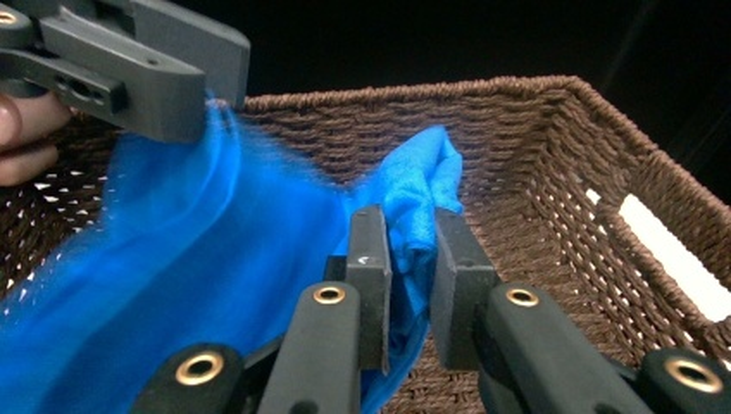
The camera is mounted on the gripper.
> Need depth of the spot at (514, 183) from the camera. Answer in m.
0.331 metres.
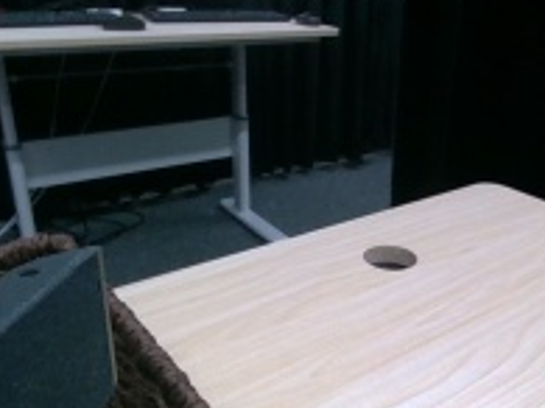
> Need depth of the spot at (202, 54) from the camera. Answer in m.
2.332 metres.
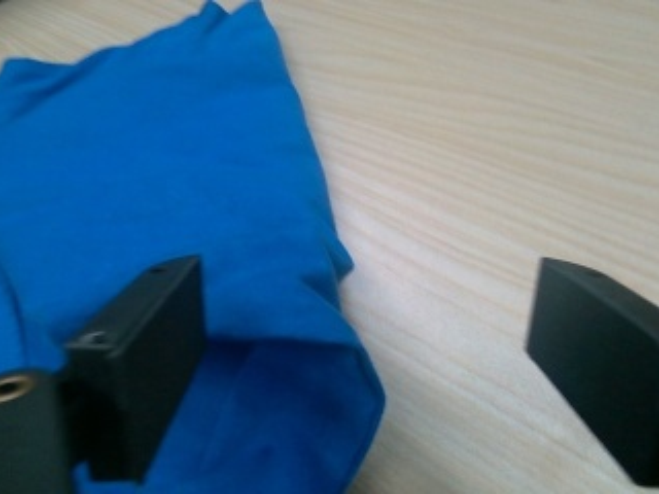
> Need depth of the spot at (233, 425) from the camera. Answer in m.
0.139 metres.
